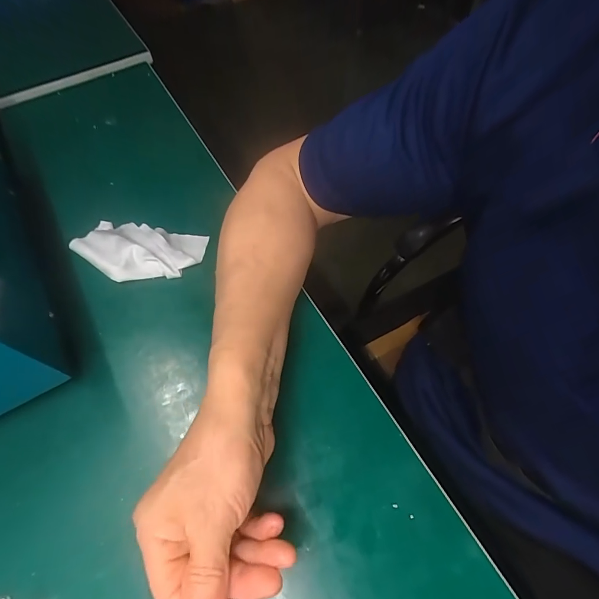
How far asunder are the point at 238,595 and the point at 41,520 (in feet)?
0.573

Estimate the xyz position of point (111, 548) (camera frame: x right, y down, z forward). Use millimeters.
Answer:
(-138, 182, 267)

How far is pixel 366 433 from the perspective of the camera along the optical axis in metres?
0.299

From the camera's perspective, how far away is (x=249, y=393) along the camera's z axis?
24.0 centimetres

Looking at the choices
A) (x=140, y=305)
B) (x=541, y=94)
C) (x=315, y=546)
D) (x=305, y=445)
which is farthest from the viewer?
(x=140, y=305)

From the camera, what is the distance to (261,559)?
0.722 ft

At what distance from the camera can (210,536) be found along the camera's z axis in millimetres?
203

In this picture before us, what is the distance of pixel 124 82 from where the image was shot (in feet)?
1.838

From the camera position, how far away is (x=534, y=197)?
0.206 metres

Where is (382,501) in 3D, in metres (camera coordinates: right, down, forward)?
(0.062, 0.152, 0.275)

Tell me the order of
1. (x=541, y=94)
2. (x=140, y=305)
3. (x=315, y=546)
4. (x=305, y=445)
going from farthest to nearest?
1. (x=140, y=305)
2. (x=305, y=445)
3. (x=315, y=546)
4. (x=541, y=94)

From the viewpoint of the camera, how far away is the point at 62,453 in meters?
0.300

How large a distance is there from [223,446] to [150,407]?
0.419 ft

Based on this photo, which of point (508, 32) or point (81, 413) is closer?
point (508, 32)

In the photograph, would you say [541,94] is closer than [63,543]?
Yes

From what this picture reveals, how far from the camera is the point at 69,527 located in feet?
0.903

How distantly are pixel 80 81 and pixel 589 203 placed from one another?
696mm

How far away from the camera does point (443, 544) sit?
0.857 ft

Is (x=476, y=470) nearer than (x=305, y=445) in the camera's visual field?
No

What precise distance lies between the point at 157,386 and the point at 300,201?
0.692 feet

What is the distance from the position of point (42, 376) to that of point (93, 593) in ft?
0.561

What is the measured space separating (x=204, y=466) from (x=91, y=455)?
146 mm

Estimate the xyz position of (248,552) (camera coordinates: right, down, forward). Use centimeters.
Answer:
(-3.1, 15.7, 22.6)
